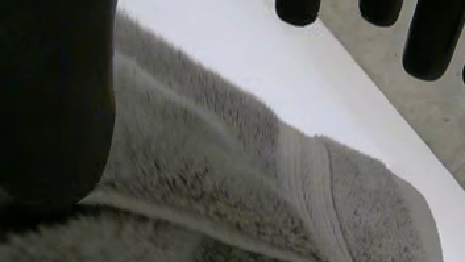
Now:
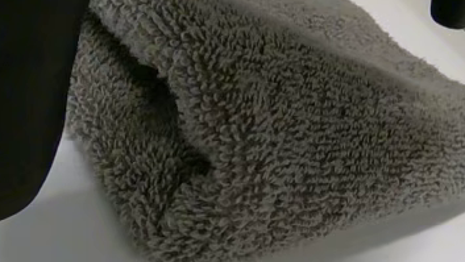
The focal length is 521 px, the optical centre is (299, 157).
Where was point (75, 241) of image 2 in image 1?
out of view
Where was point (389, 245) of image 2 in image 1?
out of view
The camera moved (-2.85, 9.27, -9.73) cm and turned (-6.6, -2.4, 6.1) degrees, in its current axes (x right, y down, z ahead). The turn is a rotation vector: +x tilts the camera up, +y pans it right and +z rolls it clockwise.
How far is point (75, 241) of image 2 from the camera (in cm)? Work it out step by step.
Same point in image 1: out of view, so can't triangulate
Estimated depth ≈ 26.3 cm
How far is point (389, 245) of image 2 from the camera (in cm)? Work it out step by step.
Same point in image 1: out of view, so can't triangulate
Estimated depth ≈ 35.3 cm
